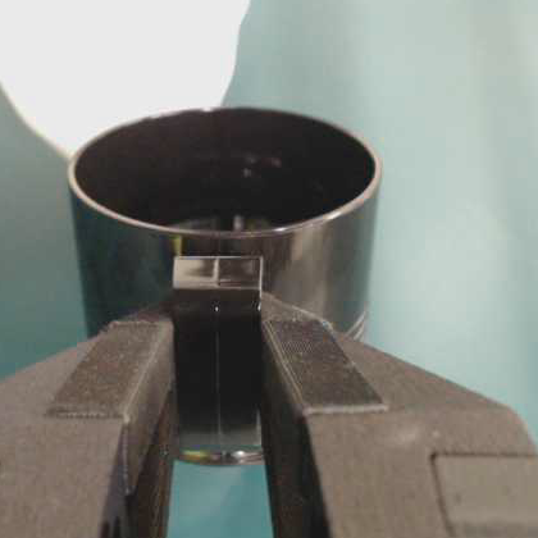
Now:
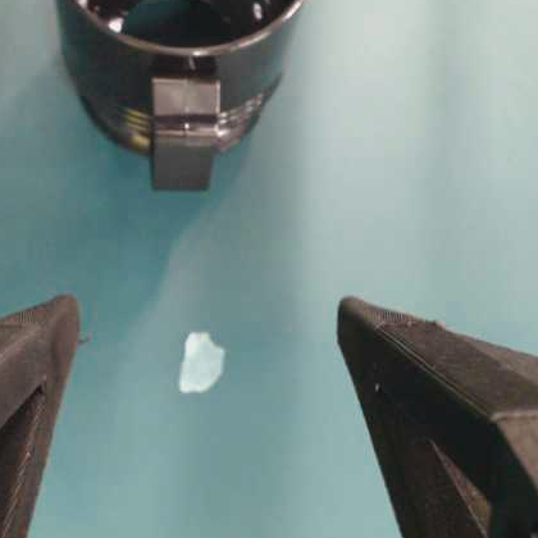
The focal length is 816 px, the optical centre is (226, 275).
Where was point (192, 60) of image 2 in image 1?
moved
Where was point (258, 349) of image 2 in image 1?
out of view
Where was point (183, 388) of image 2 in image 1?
out of view
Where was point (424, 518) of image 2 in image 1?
on the gripper
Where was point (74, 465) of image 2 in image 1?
out of view
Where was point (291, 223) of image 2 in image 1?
out of view
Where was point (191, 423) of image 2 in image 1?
out of view
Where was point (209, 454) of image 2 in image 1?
out of view
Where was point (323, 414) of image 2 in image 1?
out of view
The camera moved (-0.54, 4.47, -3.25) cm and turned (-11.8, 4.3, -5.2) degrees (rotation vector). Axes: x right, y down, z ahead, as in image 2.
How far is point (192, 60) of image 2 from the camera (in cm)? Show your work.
In image 1: it moved, so can't triangulate
Depth by eye ~ 20.5 cm
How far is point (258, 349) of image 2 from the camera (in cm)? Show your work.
In image 1: out of view, so can't triangulate
Depth by eye ~ 24.7 cm
